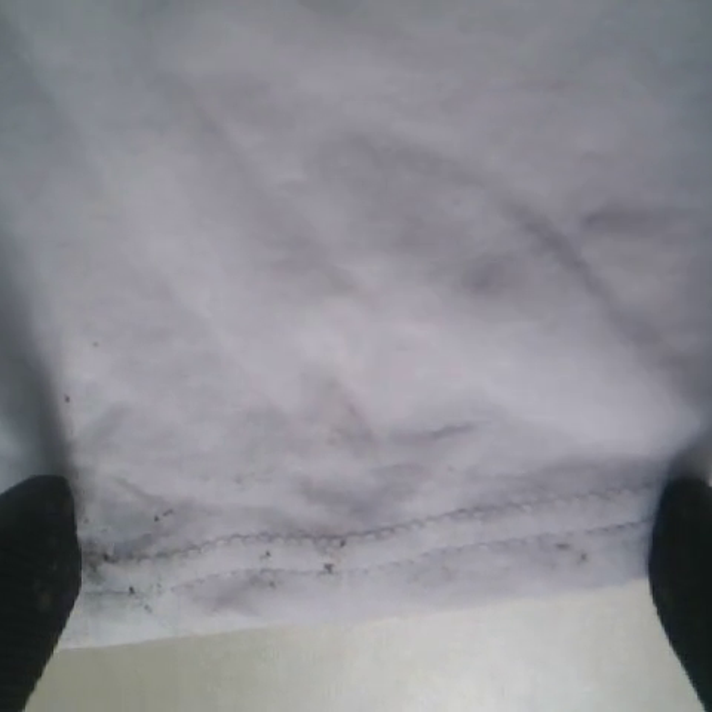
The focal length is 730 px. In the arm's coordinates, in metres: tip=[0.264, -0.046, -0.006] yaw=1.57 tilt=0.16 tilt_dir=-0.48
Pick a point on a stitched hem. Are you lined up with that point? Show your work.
Stitched hem: pixel (368, 551)
Where the gripper would land: (363, 503)
Offset right in the picture ≈ 0.002 m
Offset up in the picture ≈ -0.010 m
Picture right, in the arm's axes = (cos(yaw), sin(yaw)) = (cos(1.57), sin(1.57)) = (0.001, 1.000)
Picture up, in the arm's axes = (-sin(yaw), cos(yaw)) = (-1.000, 0.001)
Move = offset right · picture right + offset up · picture up = 0.002 · (0.001, 1.000) + (-0.010) · (-1.000, 0.001) = (0.010, 0.002) m
New position = tip + move = (0.264, -0.046) + (0.010, 0.002) = (0.274, -0.044) m
Distance to move = √(0.010² + 0.002²) = 0.010 m
Lined up (within 0.02 m)? 0.010 < 0.02, so yes
